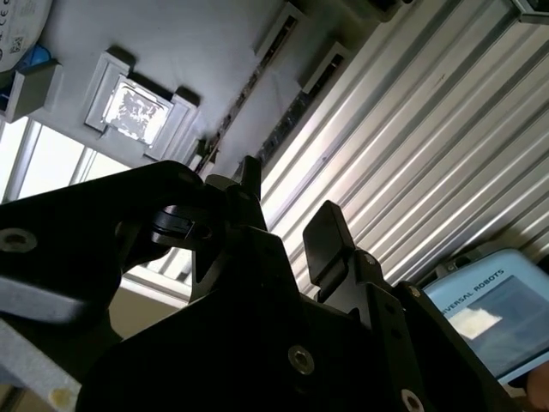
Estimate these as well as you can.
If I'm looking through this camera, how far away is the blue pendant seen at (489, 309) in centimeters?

approximately 34.2cm

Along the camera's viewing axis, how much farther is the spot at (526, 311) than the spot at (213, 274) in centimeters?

approximately 25.0cm

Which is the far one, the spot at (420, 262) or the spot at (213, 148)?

the spot at (420, 262)

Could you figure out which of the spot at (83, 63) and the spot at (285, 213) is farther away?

the spot at (285, 213)

